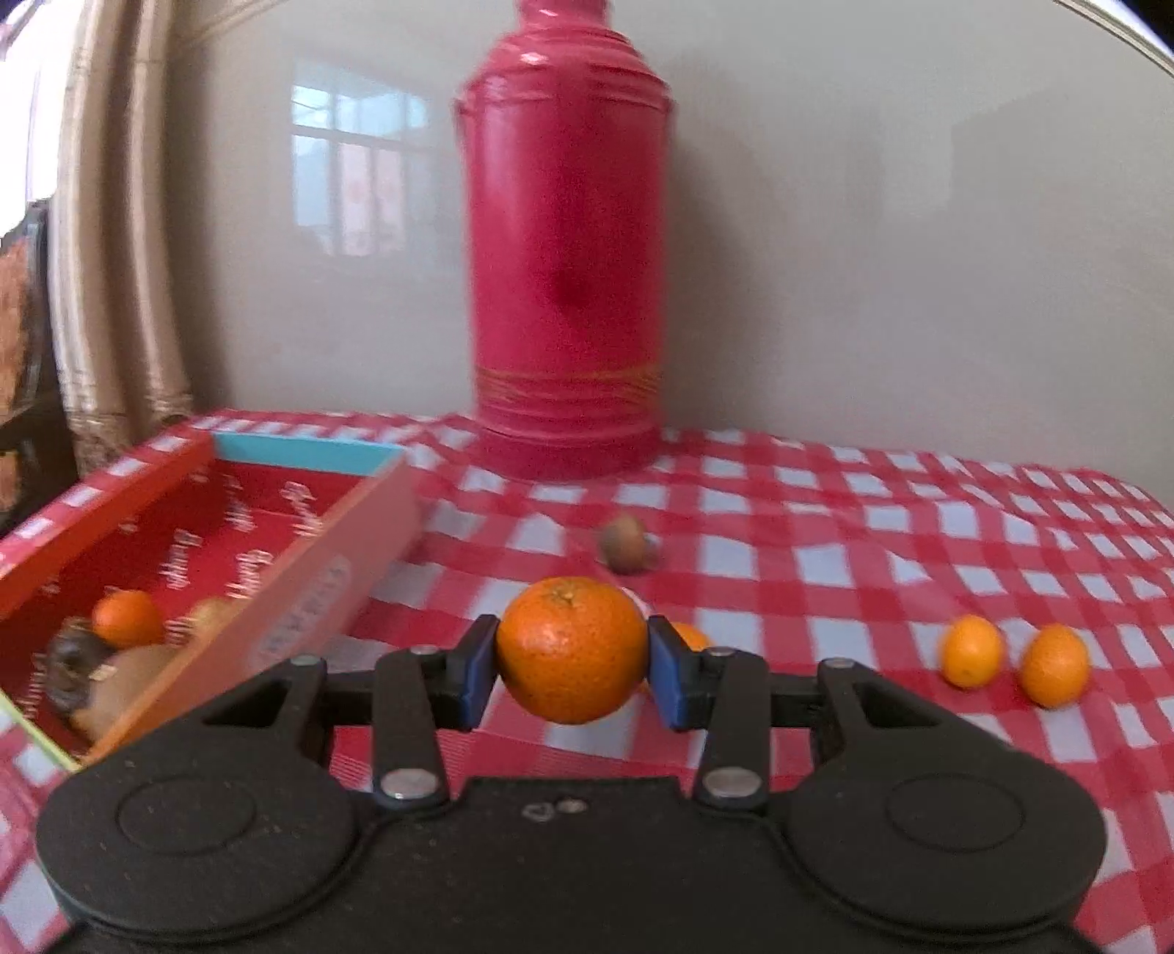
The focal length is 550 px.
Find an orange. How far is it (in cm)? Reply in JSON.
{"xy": [572, 637], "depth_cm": 11.6}
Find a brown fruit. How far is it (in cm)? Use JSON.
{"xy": [625, 548], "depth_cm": 27.6}
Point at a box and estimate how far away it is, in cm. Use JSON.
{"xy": [291, 528], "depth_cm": 32.1}
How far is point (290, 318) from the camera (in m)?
0.545
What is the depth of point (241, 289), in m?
0.544
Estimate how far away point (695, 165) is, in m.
0.398
